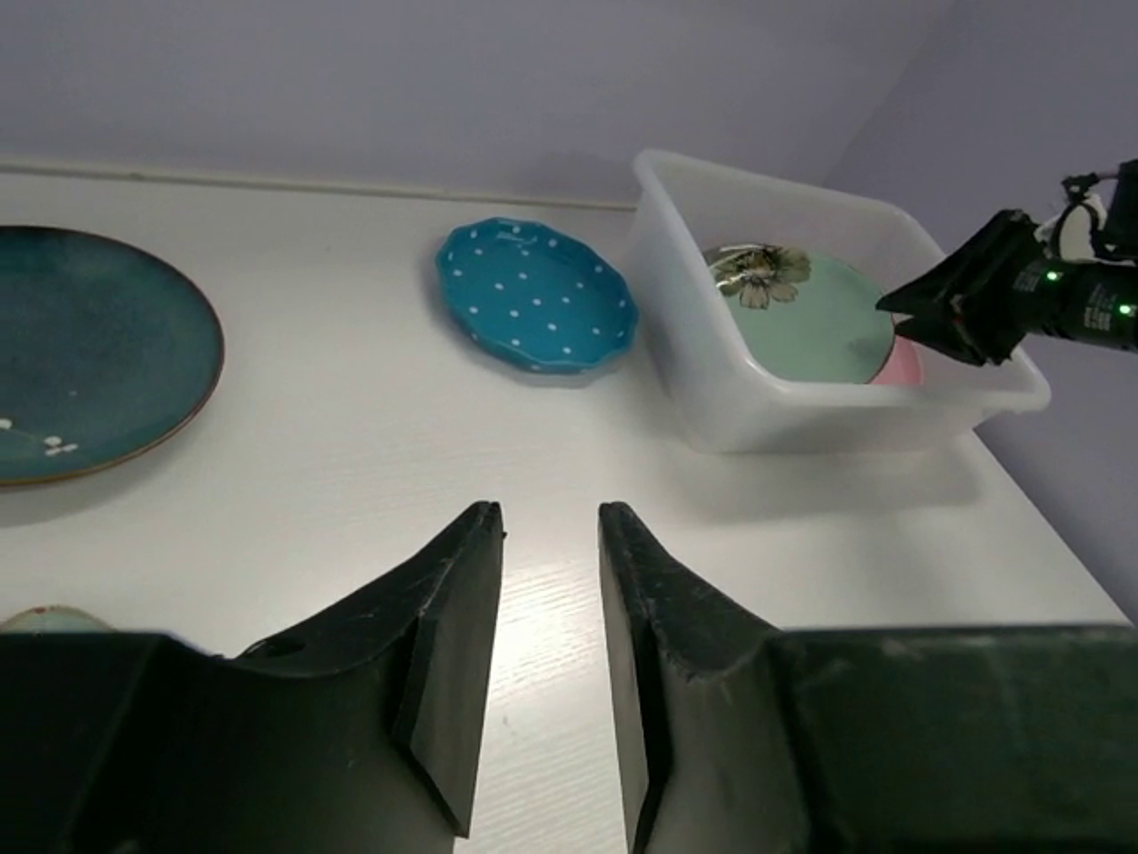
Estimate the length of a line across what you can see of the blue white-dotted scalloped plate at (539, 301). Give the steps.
Physical size ≈ 19.6 cm
Edges: (441, 251), (630, 345)
Size in the image = √((630 - 441)² + (345 - 251)²) = 211 px
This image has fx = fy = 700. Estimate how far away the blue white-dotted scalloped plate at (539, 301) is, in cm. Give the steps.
Depth = focal length × physical size / size in the image = 700 × 19.6 / 211 = 65.0 cm
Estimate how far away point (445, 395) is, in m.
0.556
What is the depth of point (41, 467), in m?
0.388
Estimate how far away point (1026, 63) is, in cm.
74.9
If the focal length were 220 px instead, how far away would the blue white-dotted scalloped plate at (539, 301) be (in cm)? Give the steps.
Depth = focal length × physical size / size in the image = 220 × 19.6 / 211 = 20.4 cm
